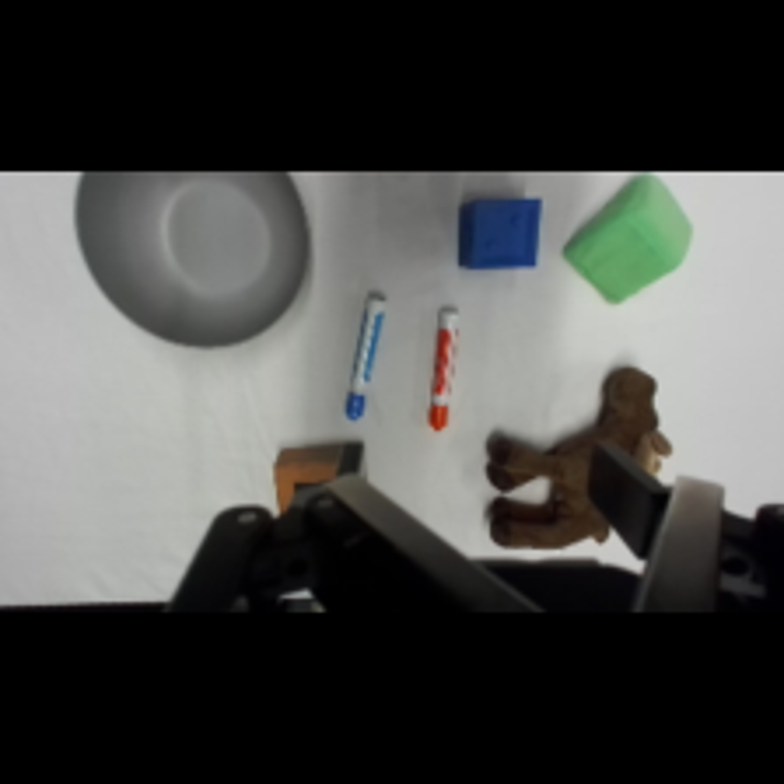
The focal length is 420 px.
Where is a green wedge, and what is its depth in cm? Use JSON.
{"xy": [628, 239], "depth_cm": 38.4}
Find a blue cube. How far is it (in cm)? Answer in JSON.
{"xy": [498, 232], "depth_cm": 36.0}
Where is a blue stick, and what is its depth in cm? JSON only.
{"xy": [365, 355], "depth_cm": 41.9}
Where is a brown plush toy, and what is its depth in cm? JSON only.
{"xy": [568, 463], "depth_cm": 45.1}
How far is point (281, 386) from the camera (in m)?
0.438
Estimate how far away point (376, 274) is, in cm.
41.1
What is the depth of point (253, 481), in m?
0.468
